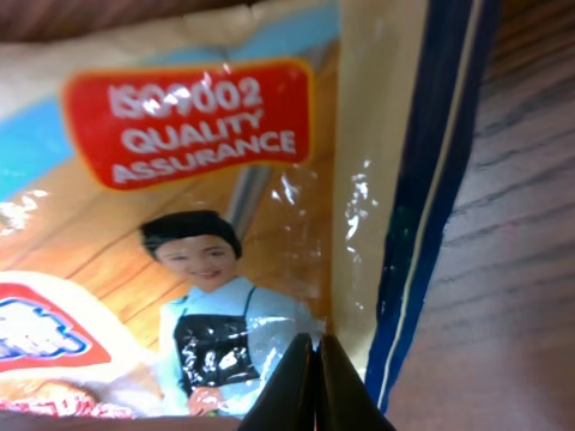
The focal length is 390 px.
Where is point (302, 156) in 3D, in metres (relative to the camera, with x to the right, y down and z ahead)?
(0.003, -0.013, 0.083)

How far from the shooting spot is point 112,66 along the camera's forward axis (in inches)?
2.98

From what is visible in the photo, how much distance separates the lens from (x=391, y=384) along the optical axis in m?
0.134

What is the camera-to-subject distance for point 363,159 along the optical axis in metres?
0.082

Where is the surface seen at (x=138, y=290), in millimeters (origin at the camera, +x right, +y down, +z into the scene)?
(-41, 21, 111)

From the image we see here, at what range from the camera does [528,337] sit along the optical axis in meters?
0.105

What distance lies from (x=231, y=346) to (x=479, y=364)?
0.253ft

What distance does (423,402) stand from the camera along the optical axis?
0.138 meters

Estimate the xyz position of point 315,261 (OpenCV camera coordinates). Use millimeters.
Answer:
(7, 12, 100)

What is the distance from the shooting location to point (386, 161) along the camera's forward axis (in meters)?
0.082

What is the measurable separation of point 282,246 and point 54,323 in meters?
0.077

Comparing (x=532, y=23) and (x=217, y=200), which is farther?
(x=217, y=200)

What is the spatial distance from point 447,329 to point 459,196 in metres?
0.048

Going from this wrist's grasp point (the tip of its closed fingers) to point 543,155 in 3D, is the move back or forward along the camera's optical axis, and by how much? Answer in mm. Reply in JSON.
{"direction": "back", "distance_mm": 22}

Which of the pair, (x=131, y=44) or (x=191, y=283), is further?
(x=191, y=283)

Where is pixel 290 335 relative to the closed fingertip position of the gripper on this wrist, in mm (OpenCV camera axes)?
(-5, 0, 16)

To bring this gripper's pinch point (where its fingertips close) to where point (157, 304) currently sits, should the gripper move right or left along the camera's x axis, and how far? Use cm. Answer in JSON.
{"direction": "left", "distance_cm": 4.3}

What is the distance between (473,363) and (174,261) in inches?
3.75

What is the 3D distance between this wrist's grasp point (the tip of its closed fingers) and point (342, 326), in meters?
0.018

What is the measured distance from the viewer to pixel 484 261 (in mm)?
92

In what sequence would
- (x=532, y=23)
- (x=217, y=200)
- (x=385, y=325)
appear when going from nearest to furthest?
(x=532, y=23) < (x=217, y=200) < (x=385, y=325)

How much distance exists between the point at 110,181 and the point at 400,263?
0.072 m

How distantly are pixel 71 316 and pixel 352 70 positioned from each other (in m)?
0.106

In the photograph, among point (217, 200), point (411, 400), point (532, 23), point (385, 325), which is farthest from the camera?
point (411, 400)

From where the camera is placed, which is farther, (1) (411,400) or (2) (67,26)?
(1) (411,400)

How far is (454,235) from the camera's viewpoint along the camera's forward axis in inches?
3.50

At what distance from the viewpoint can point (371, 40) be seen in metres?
0.068
